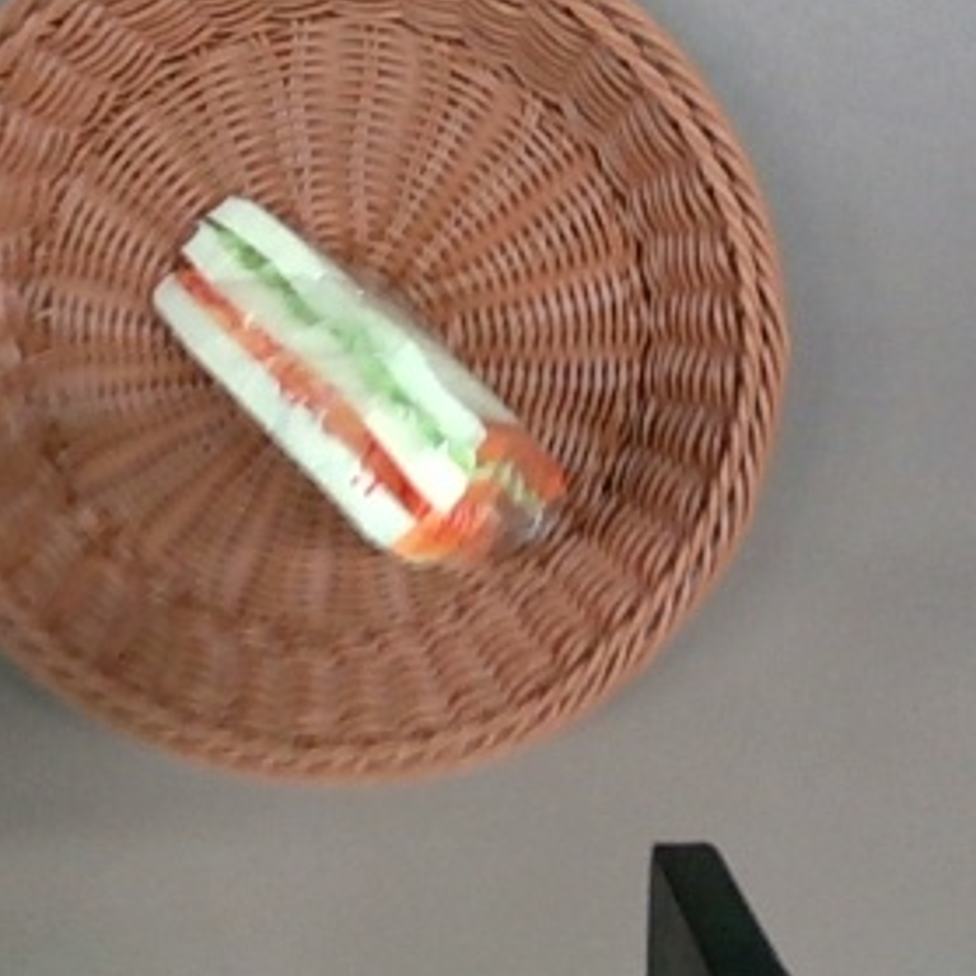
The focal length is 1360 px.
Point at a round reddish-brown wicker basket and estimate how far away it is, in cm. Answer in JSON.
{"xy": [19, 148], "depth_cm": 44.2}
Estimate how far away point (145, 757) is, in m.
0.528
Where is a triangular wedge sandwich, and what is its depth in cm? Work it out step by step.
Position in the image: (365, 383)
Endpoints: (292, 457), (418, 331)
Span in the image = sqrt((418 - 292)^2 + (457 - 331)^2) = 178 px
True span ≈ 5.2 cm
Distance from the camera = focal length * true span / span in the image = 1360 * 5.2 / 178 = 39.7 cm
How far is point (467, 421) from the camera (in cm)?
37.2
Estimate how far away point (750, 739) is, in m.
0.529
